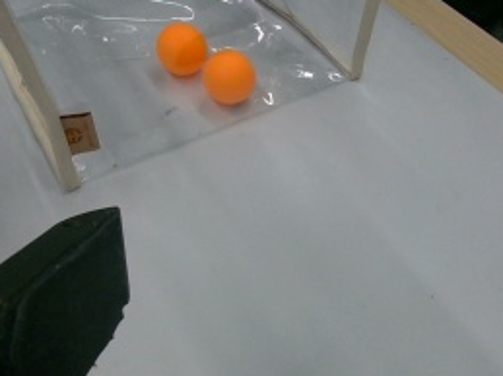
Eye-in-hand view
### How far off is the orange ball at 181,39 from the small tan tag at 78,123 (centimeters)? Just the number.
12.3

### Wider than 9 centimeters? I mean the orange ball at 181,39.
no

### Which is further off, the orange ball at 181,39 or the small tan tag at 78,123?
orange ball

